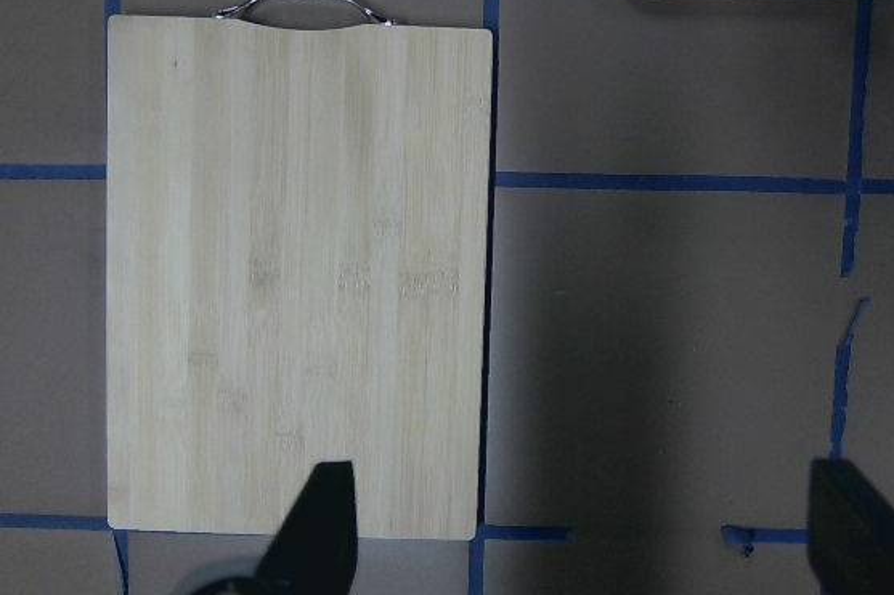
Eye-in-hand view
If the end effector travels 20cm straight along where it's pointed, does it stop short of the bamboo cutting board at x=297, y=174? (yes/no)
yes
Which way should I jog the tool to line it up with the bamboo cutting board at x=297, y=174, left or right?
left
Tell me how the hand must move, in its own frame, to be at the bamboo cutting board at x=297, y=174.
left by 15.2cm, then up by 4.7cm, then forward by 31.1cm
